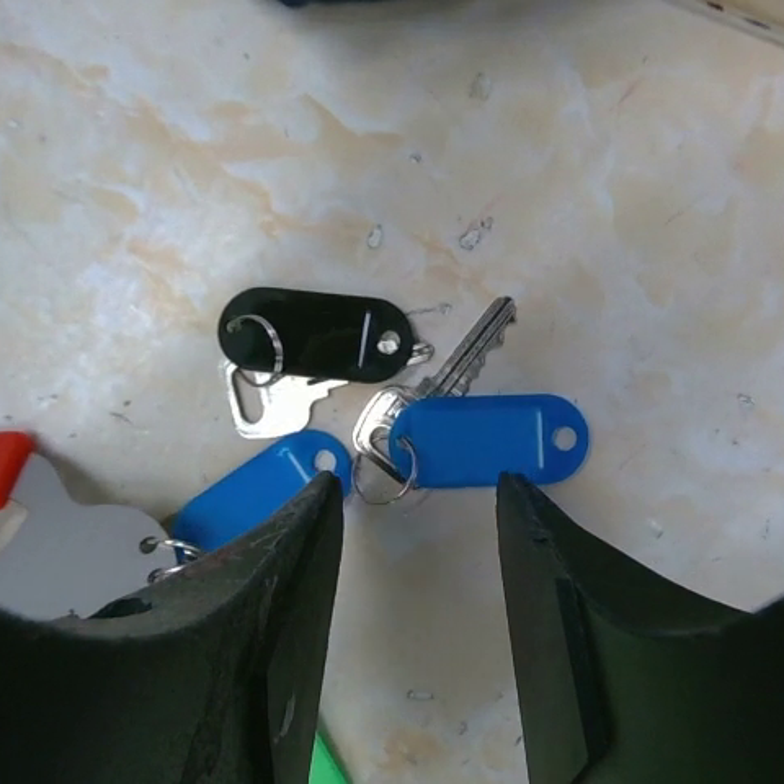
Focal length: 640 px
**In this image, should the gripper shift left or right to widen the gap between itself and the blue tag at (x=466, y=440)?
1) right
2) left**
2)

**Which 3D move takes the blue tag at (x=466, y=440) to the silver key at (x=459, y=371), stated as camera left/right, up/down and forward/back distances? (in centimeters)**
0.1 centimetres left / 1.7 centimetres up / 0.4 centimetres forward

